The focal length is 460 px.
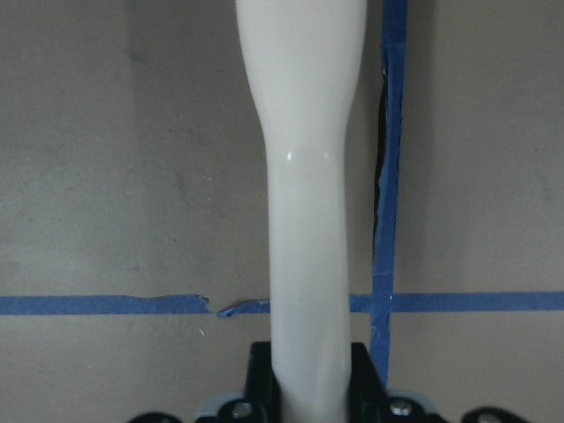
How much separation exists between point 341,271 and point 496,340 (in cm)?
13.5

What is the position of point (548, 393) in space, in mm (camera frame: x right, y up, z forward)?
(136, -93, 236)

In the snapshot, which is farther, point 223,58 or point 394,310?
point 394,310

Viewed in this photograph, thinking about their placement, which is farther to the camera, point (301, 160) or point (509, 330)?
point (509, 330)

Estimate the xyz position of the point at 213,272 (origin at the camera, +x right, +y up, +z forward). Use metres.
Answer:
(-0.033, -0.029, 0.217)

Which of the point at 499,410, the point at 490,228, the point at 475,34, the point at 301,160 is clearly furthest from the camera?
the point at 490,228

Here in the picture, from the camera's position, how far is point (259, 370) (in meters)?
0.138

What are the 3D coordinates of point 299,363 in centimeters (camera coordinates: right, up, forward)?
(0.5, -4.3, 13.1)

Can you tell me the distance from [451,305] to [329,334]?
113mm

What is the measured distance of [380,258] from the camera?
8.43 inches

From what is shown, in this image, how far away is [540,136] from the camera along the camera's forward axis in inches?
7.83

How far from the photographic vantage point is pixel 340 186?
0.138 m

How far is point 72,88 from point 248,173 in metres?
0.084

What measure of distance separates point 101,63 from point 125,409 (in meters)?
0.172

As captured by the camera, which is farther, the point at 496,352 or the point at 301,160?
the point at 496,352

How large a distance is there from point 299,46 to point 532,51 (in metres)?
0.116

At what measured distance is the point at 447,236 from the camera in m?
0.212

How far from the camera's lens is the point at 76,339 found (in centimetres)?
22.7

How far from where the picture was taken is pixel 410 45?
18.8 centimetres

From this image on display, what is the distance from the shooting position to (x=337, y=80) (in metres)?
0.135

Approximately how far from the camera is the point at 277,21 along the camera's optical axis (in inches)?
5.23

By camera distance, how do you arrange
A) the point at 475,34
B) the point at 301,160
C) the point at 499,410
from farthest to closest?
the point at 475,34 > the point at 301,160 > the point at 499,410
